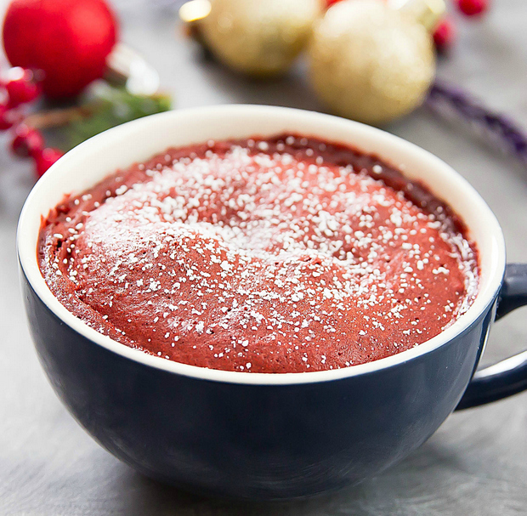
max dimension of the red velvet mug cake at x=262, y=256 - 4 inches
